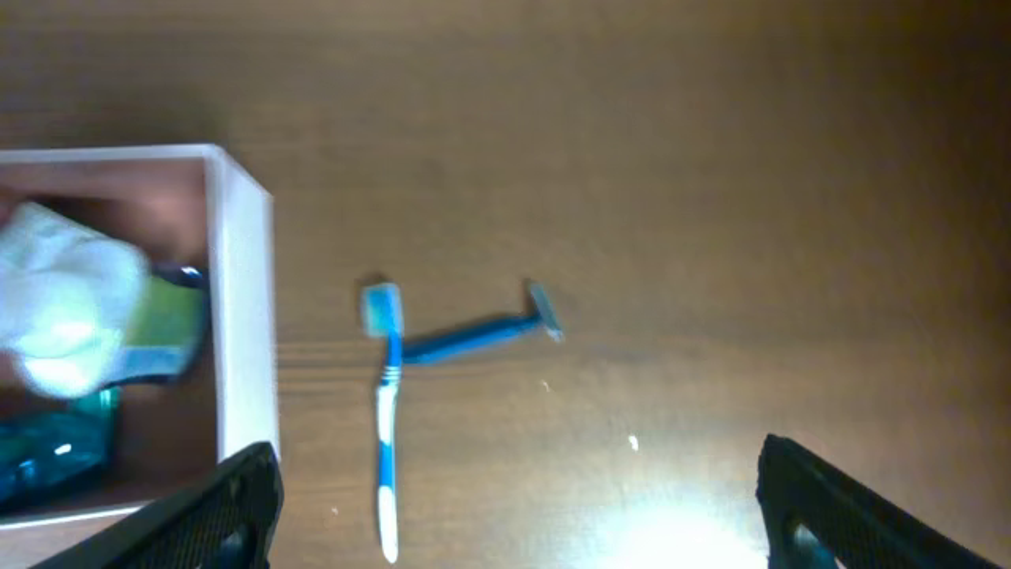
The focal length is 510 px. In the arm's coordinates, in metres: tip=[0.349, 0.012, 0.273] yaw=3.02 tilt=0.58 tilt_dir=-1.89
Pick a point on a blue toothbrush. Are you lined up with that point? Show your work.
Blue toothbrush: pixel (381, 294)
Where the gripper would land: (451, 384)
Offset right in the image ≈ -0.052 m
Offset up in the image ≈ 0.063 m
Image right, in the arm's axes = (cos(yaw), sin(yaw)) = (cos(3.02), sin(3.02)) = (-0.993, 0.121)
Image up, in the arm's axes = (-sin(yaw), cos(yaw)) = (-0.121, -0.993)
Move = offset right * image right + offset up * image up = -0.052 * (-0.993, 0.121) + 0.063 * (-0.121, -0.993) = (0.044, -0.069) m
Goal = tip + move = (0.349, 0.012) + (0.044, -0.069) = (0.393, -0.057) m
Distance to move = sqrt(0.044^2 + (-0.069)^2) = 0.082 m
Lined up (within 0.02 m)? 0.082 >= 0.02, so no
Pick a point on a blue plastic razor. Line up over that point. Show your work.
Blue plastic razor: pixel (430, 350)
Where the gripper would land: (451, 384)
Offset right in the image ≈ -0.016 m
Offset up in the image ≈ 0.024 m
Image right, in the arm's axes = (cos(yaw), sin(yaw)) = (cos(3.02), sin(3.02)) = (-0.993, 0.121)
Image up, in the arm's axes = (-sin(yaw), cos(yaw)) = (-0.121, -0.993)
Move = offset right * image right + offset up * image up = -0.016 * (-0.993, 0.121) + 0.024 * (-0.121, -0.993) = (0.013, -0.026) m
Goal = tip + move = (0.349, 0.012) + (0.013, -0.026) = (0.362, -0.014) m
Distance to move = sqrt(0.013^2 + (-0.026)^2) = 0.029 m
Lined up before the move (within 0.02 m)? 0.029 >= 0.02, so no
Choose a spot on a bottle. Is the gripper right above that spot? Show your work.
Bottle: pixel (103, 310)
Where the gripper would land: (451, 384)
Offset right in the image ≈ -0.175 m
Offset up in the image ≈ 0.041 m
Image right, in the arm's axes = (cos(yaw), sin(yaw)) = (cos(3.02), sin(3.02)) = (-0.993, 0.121)
Image up, in the arm's axes = (-sin(yaw), cos(yaw)) = (-0.121, -0.993)
Move = offset right * image right + offset up * image up = -0.175 * (-0.993, 0.121) + 0.041 * (-0.121, -0.993) = (0.169, -0.062) m
Goal = tip + move = (0.349, 0.012) + (0.169, -0.062) = (0.518, -0.050) m
Distance to move = sqrt(0.169^2 + (-0.062)^2) = 0.180 m
Lined up (within 0.02 m)? 0.180 >= 0.02, so no
